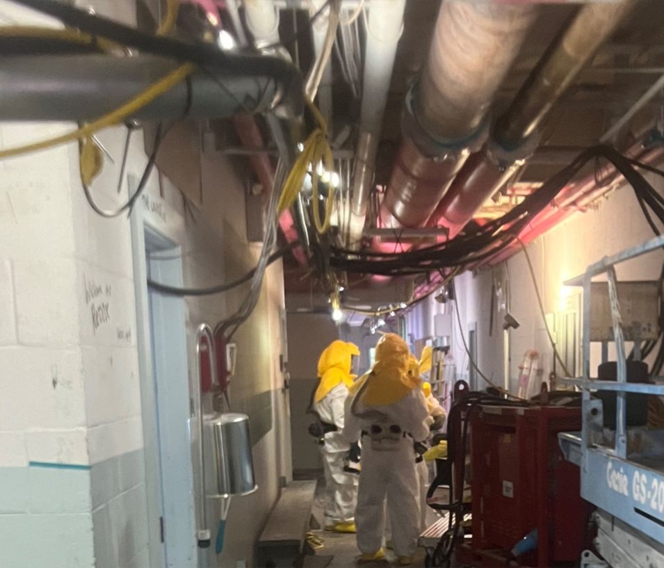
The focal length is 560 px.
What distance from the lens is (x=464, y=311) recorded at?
8258 mm

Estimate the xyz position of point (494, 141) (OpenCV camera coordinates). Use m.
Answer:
(0.73, -0.64, 2.53)

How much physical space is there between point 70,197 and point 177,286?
1070 mm

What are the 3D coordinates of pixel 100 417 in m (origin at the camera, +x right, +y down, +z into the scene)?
(-0.56, 0.32, 1.35)

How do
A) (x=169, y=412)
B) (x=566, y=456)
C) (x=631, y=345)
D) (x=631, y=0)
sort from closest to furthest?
1. (x=631, y=0)
2. (x=169, y=412)
3. (x=566, y=456)
4. (x=631, y=345)

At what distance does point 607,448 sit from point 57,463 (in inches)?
78.3

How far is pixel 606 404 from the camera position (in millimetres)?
2510

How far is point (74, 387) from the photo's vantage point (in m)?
1.26

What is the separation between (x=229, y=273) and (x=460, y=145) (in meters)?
1.73

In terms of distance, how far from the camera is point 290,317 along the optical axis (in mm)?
9445

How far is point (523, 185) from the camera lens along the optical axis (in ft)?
13.7

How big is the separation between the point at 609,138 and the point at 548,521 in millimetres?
2187

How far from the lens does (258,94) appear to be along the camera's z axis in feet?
3.35

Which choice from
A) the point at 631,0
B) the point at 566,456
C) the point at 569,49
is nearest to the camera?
the point at 631,0

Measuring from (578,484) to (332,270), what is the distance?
2377 millimetres

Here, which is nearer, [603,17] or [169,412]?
[603,17]

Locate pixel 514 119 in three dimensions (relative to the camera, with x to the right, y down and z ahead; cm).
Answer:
(76, -68, 232)

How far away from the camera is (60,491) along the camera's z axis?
1264 millimetres

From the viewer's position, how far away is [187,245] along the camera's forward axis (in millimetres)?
2418

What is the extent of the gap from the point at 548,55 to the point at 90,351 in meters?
1.71

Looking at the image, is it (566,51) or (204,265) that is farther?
(204,265)

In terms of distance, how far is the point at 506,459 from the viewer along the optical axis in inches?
144
